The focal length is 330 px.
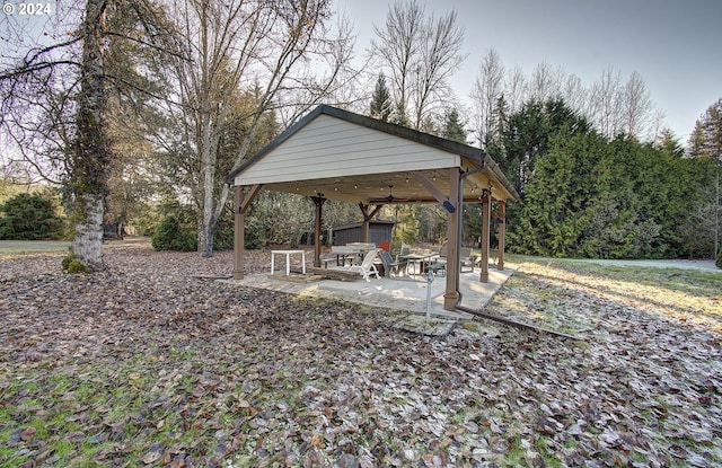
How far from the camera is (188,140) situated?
13953mm

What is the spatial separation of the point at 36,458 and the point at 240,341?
7.38ft

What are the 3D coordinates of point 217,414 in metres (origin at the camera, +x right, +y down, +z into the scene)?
(-1.16, 1.46, 2.68)

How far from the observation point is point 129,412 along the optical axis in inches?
105

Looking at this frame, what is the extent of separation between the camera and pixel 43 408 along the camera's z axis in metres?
2.65

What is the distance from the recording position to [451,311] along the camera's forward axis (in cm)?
576

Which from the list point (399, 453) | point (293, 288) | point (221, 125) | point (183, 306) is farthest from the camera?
point (221, 125)

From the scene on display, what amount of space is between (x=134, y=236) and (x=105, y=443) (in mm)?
29096

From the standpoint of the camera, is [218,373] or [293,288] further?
[293,288]

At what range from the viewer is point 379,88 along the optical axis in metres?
21.0

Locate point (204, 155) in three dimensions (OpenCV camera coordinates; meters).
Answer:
(-5.83, -2.94, 12.35)

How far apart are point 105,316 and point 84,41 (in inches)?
215

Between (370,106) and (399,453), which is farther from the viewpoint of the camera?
(370,106)

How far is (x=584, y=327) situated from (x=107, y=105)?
36.1 ft

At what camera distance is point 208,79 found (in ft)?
39.0

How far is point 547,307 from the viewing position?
661 cm

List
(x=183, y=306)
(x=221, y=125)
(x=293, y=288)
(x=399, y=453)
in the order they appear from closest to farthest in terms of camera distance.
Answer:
(x=399, y=453) < (x=183, y=306) < (x=293, y=288) < (x=221, y=125)

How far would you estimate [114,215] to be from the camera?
17.6m

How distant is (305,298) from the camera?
6699mm

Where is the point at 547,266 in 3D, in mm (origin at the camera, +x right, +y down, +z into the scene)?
(7358, 1289, 13055)

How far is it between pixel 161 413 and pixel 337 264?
8.42 metres

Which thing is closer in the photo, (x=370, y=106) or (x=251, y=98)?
(x=251, y=98)

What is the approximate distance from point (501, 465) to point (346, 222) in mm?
17455
